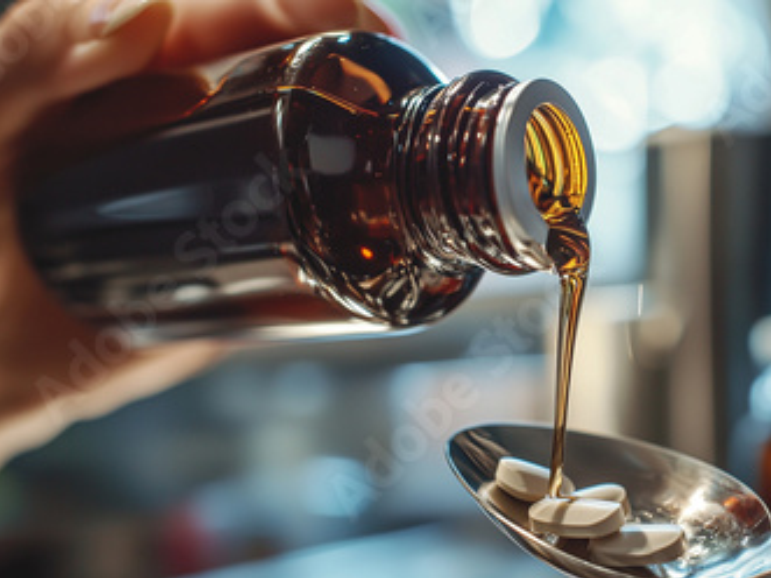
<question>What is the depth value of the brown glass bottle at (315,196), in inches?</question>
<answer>6.9 in or so.</answer>
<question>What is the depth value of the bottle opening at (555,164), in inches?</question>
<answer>7.1 in or so.</answer>
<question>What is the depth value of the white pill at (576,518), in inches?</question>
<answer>6.8 in or so.</answer>
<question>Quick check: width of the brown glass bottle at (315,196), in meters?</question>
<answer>Looks like 0.047 m.</answer>
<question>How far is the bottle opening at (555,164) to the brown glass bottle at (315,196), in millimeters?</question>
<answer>It's about 39 mm.</answer>
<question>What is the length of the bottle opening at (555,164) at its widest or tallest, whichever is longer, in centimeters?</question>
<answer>It measures roughly 1.9 cm.</answer>
